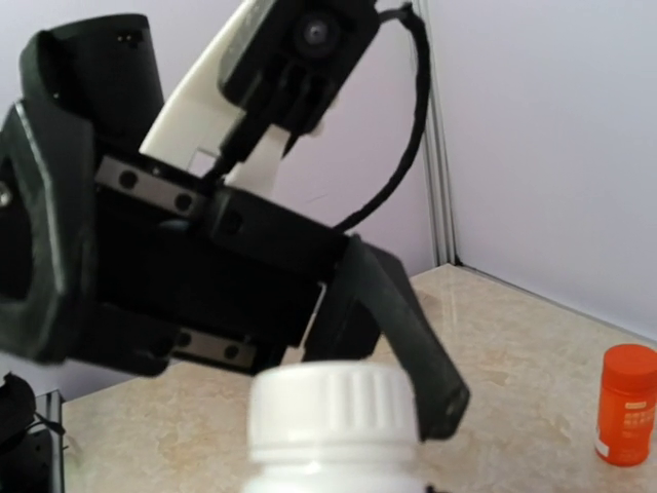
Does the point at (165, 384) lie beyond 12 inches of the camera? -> yes
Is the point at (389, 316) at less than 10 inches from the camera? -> yes
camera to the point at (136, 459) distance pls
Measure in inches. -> approximately 22 inches
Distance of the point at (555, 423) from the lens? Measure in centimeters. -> approximately 51 centimeters
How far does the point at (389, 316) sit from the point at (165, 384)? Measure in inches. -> approximately 25 inches
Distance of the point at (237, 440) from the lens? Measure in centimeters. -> approximately 58 centimeters
